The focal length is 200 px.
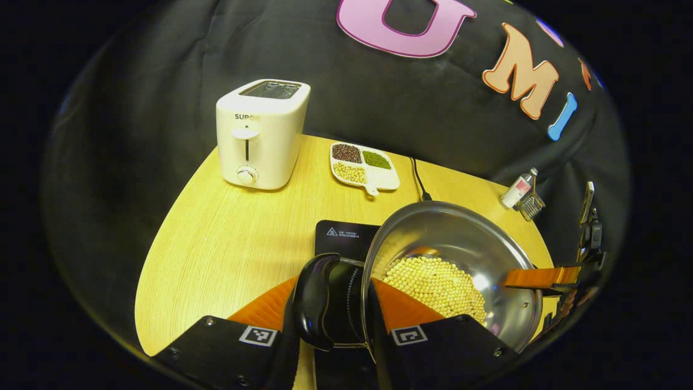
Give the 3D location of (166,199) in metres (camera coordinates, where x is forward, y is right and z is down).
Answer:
(0.370, -0.483, 0.016)

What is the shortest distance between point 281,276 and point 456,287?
0.23m

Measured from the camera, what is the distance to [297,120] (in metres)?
0.26

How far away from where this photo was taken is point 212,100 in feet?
1.11

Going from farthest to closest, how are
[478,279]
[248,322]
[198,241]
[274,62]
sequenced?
[274,62]
[478,279]
[198,241]
[248,322]

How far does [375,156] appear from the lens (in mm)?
458

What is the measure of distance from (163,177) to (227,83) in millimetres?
309

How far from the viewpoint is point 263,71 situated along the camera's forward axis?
0.32 metres

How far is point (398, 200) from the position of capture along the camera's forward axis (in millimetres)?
381

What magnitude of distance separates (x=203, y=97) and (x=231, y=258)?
0.43m

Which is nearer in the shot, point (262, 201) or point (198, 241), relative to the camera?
point (198, 241)

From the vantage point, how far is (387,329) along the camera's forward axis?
0.238 feet

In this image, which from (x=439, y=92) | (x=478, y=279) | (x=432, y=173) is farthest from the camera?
(x=432, y=173)

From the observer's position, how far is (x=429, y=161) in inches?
21.19

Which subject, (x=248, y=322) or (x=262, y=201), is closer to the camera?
(x=248, y=322)

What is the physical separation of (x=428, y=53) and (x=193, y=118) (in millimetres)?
582

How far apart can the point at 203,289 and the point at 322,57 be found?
488 mm

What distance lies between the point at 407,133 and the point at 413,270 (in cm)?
38.8

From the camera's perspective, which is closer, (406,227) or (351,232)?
(406,227)

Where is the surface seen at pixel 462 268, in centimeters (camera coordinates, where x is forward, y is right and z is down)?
(23.5, 16.9, 12.0)

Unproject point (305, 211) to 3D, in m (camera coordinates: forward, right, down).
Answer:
(0.296, -0.063, 0.029)

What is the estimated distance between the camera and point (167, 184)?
363 mm

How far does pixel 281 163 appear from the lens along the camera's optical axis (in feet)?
0.91
